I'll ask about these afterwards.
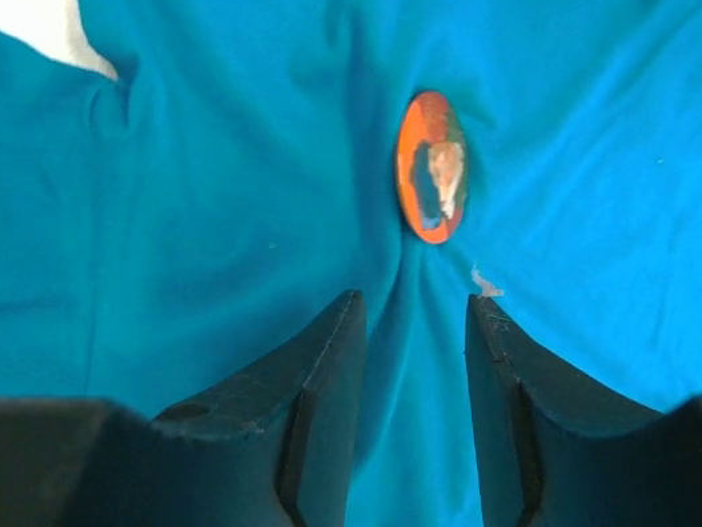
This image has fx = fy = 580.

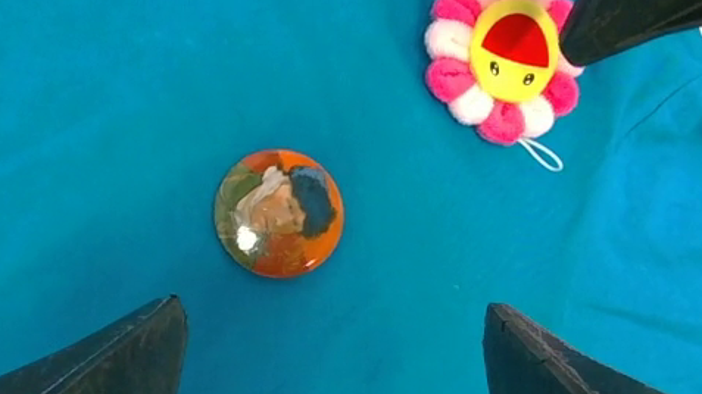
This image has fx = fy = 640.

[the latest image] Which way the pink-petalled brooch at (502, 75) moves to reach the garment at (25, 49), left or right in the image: left.
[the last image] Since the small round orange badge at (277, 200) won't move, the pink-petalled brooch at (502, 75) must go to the left in the image to meet it.
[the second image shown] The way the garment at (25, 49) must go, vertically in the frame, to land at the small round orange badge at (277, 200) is down.
